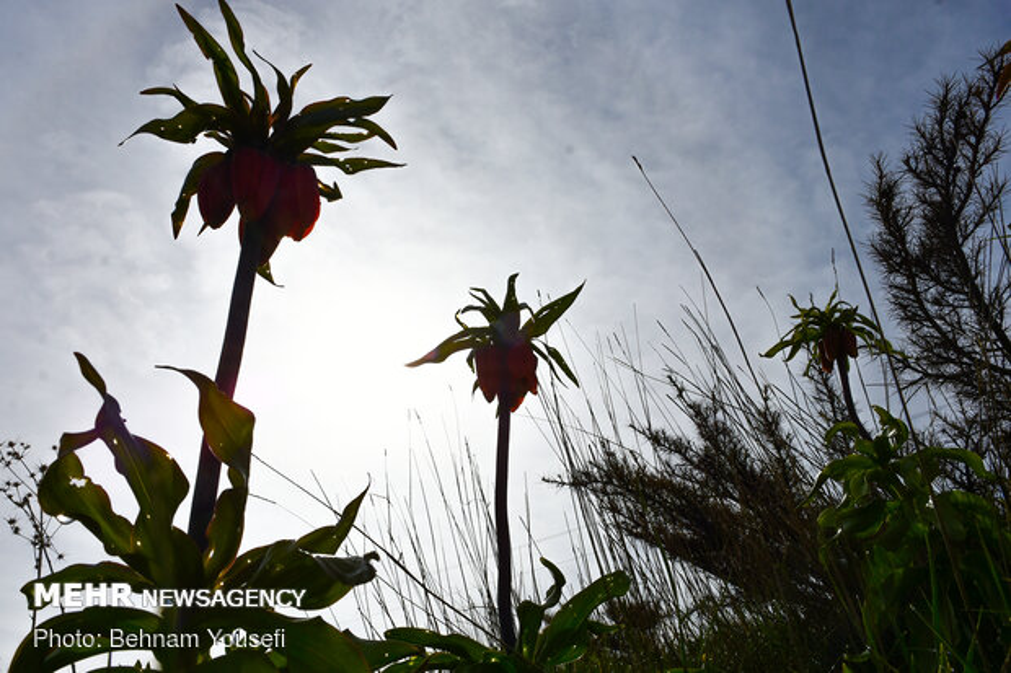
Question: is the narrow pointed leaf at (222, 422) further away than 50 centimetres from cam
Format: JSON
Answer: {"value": true}

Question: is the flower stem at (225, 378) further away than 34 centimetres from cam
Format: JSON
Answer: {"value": true}

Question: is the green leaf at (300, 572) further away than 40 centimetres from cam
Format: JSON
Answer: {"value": true}

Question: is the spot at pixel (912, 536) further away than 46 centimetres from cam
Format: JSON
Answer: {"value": true}

